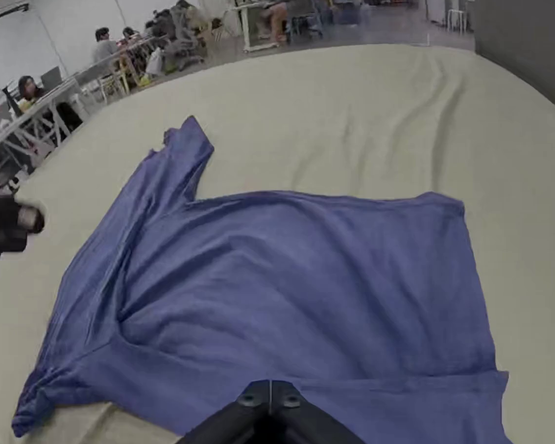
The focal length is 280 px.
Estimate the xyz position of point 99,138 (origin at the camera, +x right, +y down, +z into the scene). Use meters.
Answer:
(-0.651, -0.331, 0.874)

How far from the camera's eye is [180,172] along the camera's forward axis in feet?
1.63

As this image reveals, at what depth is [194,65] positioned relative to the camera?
13.539ft

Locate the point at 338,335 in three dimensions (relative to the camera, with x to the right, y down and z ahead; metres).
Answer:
(0.057, 0.102, 0.234)

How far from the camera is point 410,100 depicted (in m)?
0.55

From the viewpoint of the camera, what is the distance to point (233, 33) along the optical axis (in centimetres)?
570.4

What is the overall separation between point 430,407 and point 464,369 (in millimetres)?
47

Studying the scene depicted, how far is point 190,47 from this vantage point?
3.90 m

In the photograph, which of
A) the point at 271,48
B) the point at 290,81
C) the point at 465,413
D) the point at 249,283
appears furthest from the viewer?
the point at 271,48

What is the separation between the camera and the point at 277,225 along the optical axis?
0.35 m

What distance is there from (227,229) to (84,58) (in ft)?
29.27

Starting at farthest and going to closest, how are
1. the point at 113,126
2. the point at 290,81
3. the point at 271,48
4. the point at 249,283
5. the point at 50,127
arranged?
the point at 271,48 > the point at 50,127 > the point at 113,126 > the point at 290,81 > the point at 249,283

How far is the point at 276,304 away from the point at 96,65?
8.887ft

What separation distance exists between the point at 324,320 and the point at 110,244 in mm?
359

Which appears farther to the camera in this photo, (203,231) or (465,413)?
(203,231)

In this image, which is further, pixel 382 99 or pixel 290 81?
pixel 290 81

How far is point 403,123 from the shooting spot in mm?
476

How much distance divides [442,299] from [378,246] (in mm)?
91

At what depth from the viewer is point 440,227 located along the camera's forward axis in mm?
295

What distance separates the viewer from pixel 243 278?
30.1 centimetres

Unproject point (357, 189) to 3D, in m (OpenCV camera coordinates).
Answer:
(0.108, -0.046, 0.367)

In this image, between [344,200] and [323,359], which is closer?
[323,359]
